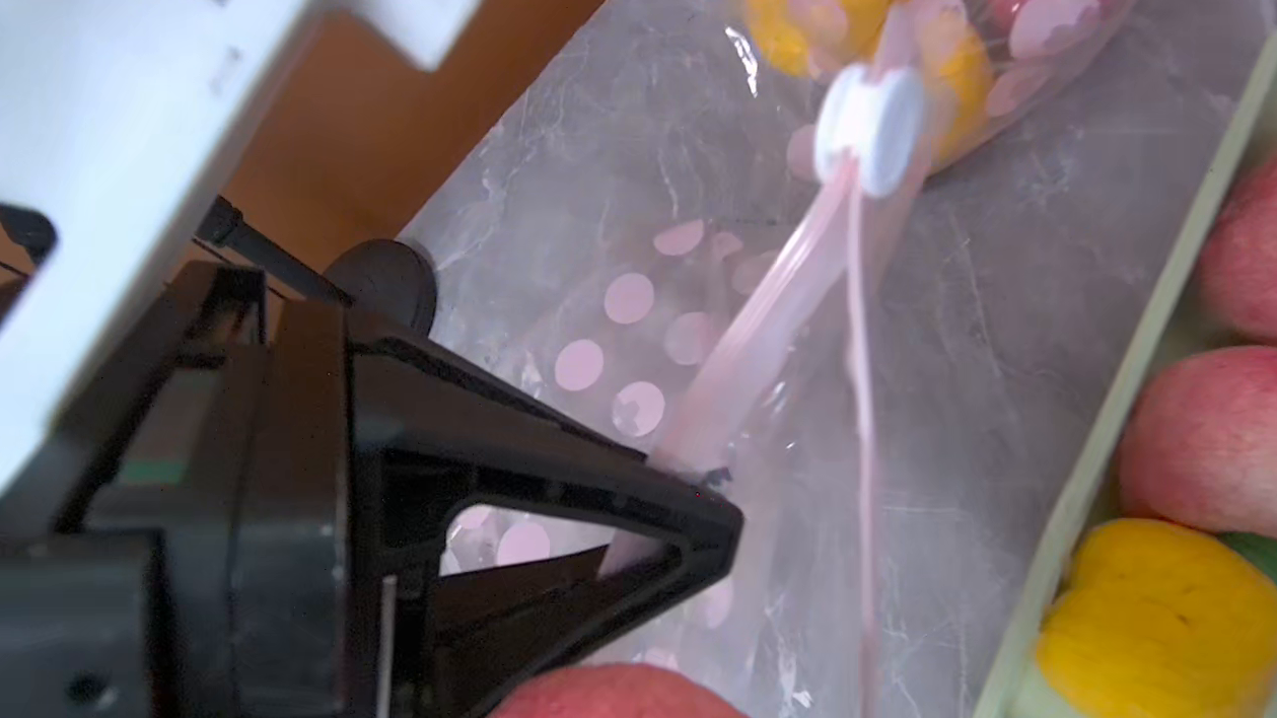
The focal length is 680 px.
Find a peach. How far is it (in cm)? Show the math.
Location: (1252, 447)
Opposite edges: (1240, 530), (1267, 347)
Size in the image = sqrt((1267 - 1240)**2 + (530 - 347)**2) = 185 px
Real size ~ 5.2 cm
Distance from the camera = focal length * real size / size in the image = 680 * 5.2 / 185 = 19.1 cm
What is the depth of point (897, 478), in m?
0.296
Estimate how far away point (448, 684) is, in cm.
11.5
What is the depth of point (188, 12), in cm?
6.9
